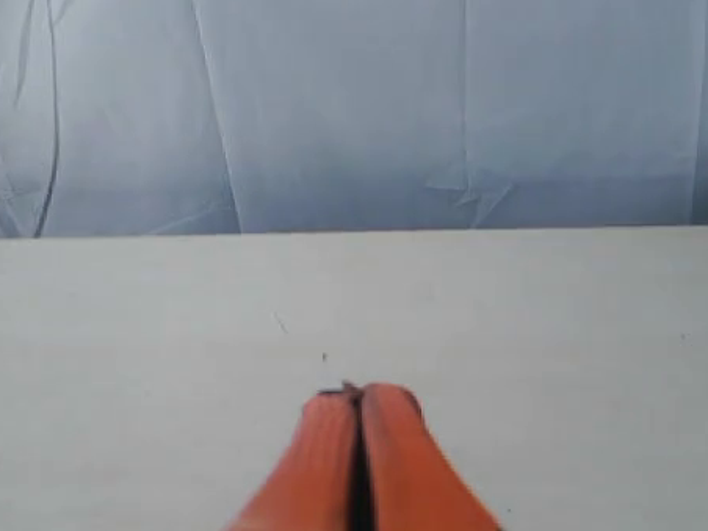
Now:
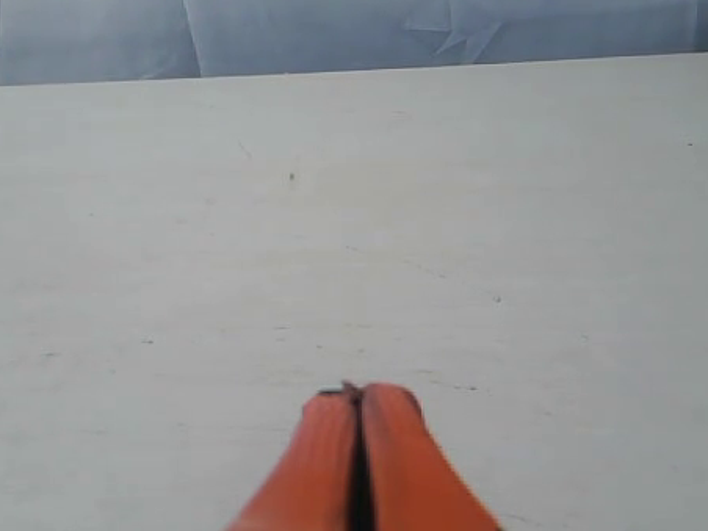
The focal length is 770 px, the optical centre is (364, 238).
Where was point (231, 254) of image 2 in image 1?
[268, 448]
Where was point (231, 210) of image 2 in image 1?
[267, 396]
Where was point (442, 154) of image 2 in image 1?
[457, 339]
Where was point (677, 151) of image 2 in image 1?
[669, 347]
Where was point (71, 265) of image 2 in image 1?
[127, 454]
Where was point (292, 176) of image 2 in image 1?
[322, 358]
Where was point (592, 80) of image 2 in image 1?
[595, 257]
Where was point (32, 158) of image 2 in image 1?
[89, 326]
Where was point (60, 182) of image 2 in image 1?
[115, 355]
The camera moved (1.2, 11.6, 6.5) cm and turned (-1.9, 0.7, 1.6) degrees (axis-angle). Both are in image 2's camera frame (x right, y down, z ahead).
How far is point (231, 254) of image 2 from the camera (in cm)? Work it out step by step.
Match in image 1: (268, 448)
Lens distortion: small
With the camera's turn undone = (268, 448) rotated by (1.9, -0.7, -1.6) degrees = (265, 424)
Disparity in y = 424 - 254 = 170 px
Pixels from centre = 424 - 238 = 186 px
Depth = (focal length * move down - pixels from centre * move ahead) / disparity = (770 * 11.6 - 186 * 6.5) / 170 = (8932 - 1209) / 170 = 7723 / 170 = 45.4 cm
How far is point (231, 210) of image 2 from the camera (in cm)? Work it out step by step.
Match in image 1: (267, 396)
Lens distortion: small
With the camera's turn undone = (267, 396) rotated by (1.9, -0.7, -1.6) degrees = (262, 373)
Disparity in y = 373 - 210 = 163 px
Pixels from centre = 373 - 238 = 135 px
Depth = (focal length * move down - pixels from centre * move ahead) / disparity = (770 * 11.6 - 135 * 6.5) / 163 = (8932 - 877.5) / 163 = 8054.5 / 163 = 49.4 cm
